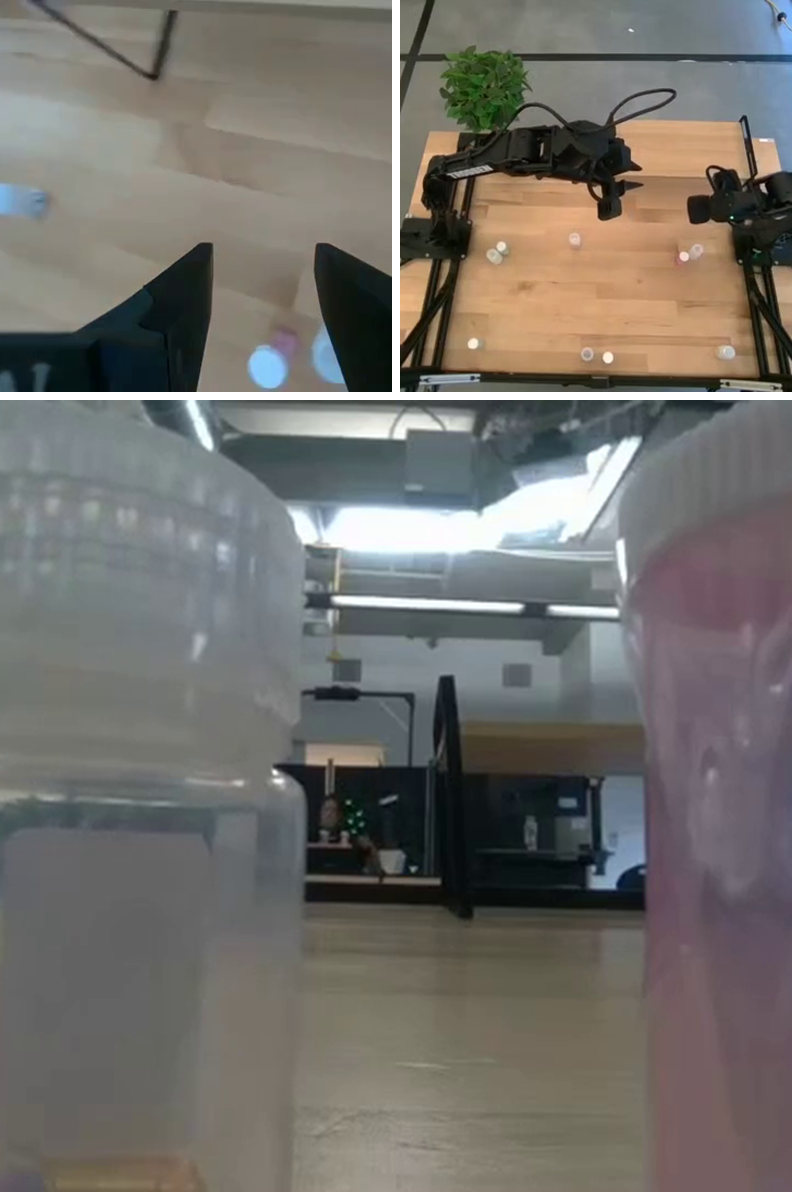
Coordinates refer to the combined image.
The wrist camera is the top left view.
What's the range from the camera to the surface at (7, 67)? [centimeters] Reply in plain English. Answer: The surface at (7, 67) is at a depth of 47.9 cm.
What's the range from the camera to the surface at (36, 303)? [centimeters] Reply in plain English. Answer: The surface at (36, 303) is at a depth of 42.1 cm.
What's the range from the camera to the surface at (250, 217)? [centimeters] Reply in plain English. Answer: The surface at (250, 217) is at a depth of 31.4 cm.
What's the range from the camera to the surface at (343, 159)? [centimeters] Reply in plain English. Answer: The surface at (343, 159) is at a depth of 28.1 cm.
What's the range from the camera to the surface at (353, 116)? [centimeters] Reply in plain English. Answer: The surface at (353, 116) is at a depth of 28.0 cm.
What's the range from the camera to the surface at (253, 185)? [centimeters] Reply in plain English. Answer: The surface at (253, 185) is at a depth of 31.5 cm.
